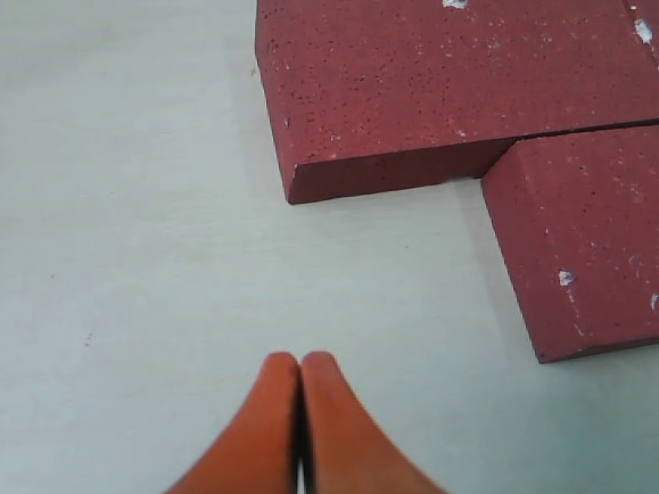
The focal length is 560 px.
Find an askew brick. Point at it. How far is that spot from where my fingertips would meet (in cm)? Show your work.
Where the fingertips would meet: at (301, 397), depth ~ 12.0 cm
Askew brick: at (571, 199), depth ~ 30.6 cm
Forward = object depth - fingertip depth = 30.6 - 12.0 = 18.6 cm
Right of the fingertips ~ 14.9 cm
Down from the fingertips ~ -5.8 cm
Straight-line distance = sqrt(forward**2 + right**2 + down**2) = sqrt(18.6**2 + 14.9**2 + (-5.8)**2) = 24.5 cm
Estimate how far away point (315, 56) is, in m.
0.325
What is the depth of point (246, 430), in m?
0.085
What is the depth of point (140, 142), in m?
0.347
